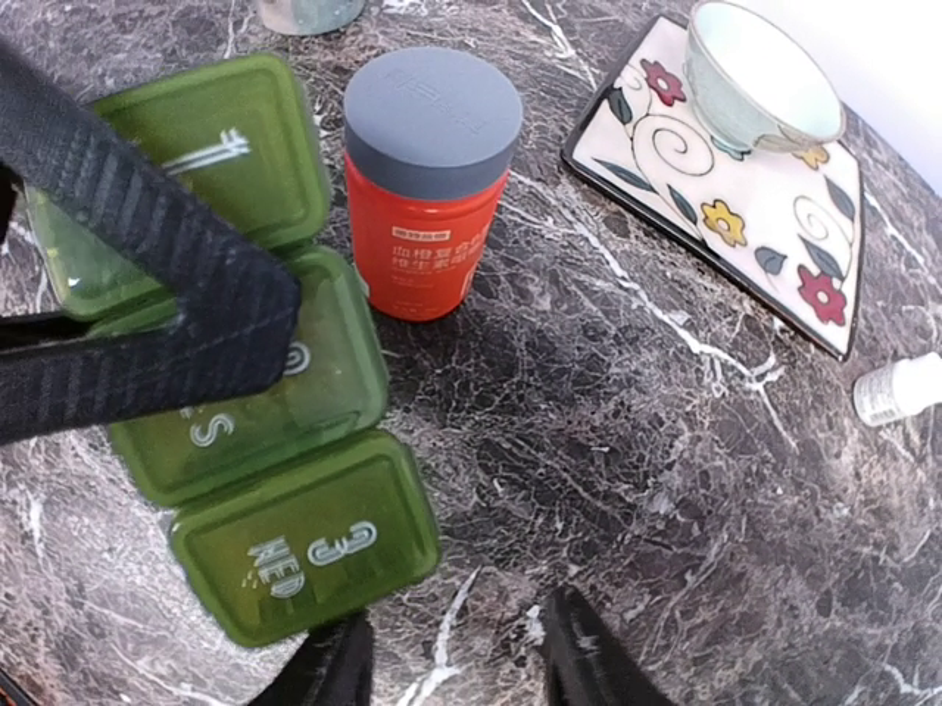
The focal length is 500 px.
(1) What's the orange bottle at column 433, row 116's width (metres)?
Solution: 0.047 m
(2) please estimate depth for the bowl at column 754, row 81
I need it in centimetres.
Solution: 26.7 cm
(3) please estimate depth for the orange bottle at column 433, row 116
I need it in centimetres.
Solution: 12.7 cm
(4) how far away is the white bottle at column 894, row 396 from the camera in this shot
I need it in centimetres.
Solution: 21.5 cm
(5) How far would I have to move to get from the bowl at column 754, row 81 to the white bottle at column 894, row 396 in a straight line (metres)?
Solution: 0.222 m
